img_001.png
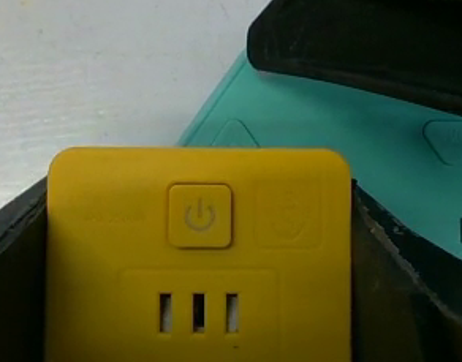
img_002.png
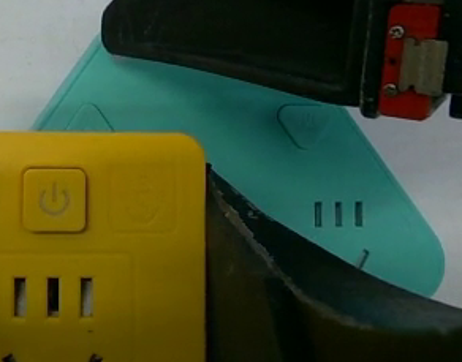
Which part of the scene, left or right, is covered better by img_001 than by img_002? left
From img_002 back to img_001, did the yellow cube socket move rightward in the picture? yes
